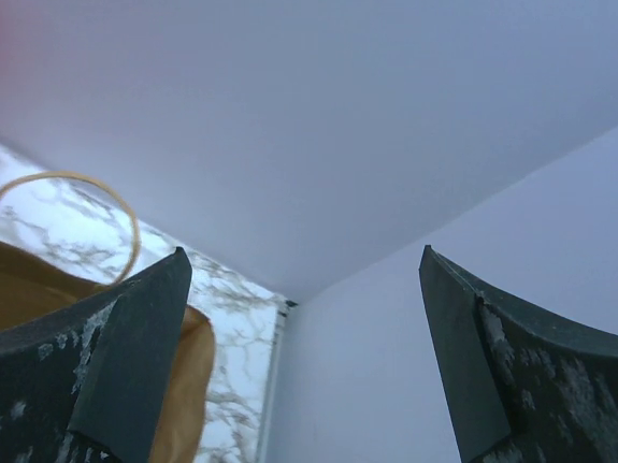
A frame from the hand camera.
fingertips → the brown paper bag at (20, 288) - 27 cm.
